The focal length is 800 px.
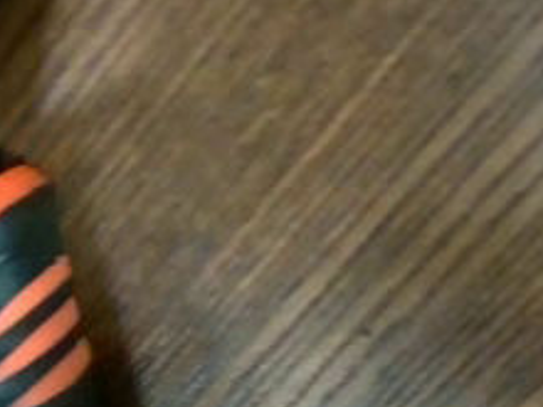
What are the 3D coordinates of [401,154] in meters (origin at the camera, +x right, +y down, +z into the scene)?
(0.015, -0.006, 0.090)

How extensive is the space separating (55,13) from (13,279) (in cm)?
3.0

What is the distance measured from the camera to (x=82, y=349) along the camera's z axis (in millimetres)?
93

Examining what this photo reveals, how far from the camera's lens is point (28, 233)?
0.291 feet

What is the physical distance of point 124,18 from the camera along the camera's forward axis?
0.299 ft

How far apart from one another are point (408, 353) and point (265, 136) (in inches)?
1.22

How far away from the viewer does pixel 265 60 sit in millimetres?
90

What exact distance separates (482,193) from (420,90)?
1.4 centimetres

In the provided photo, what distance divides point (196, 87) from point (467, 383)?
4.8cm

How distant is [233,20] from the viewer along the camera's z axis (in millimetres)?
89

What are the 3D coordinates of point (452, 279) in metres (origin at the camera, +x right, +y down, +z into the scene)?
(0.021, 0.009, 0.093)

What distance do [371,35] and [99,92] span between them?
32 millimetres

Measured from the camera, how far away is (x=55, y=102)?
9.5 centimetres

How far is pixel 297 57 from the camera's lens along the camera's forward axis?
0.292 feet

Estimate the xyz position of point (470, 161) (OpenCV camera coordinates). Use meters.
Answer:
(0.023, -0.005, 0.089)

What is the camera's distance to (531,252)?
0.091m

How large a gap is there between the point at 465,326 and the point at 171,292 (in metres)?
0.035

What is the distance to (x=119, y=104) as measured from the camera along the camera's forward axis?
0.094 metres
